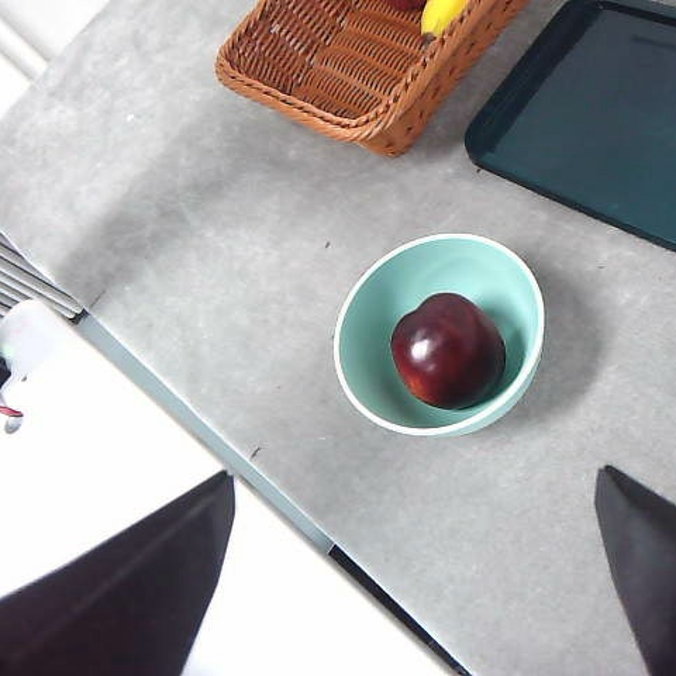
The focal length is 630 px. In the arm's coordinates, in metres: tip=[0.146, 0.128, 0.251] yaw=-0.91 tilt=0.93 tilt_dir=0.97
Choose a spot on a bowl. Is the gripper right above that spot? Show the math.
Bowl: pixel (376, 316)
Spot straight below the gripper: (590, 608)
Offset right in the image ≈ -0.102 m
Offset up in the image ≈ 0.163 m
Image right, in the arm's axes = (cos(yaw), sin(yaw)) = (cos(-0.91), sin(-0.91)) = (0.614, -0.790)
Image up, in the arm's axes = (-sin(yaw), cos(yaw)) = (0.790, 0.614)
Move = offset right × image right + offset up × image up = -0.102 × (0.614, -0.790) + 0.163 × (0.790, 0.614) = (0.066, 0.181) m
Target = tip + move = (0.146, 0.128) + (0.066, 0.181) = (0.212, 0.309) m
Distance to move = √(0.066² + 0.181²) = 0.193 m
Lined up (within 0.02 m)? 0.193 ≥ 0.02, so no
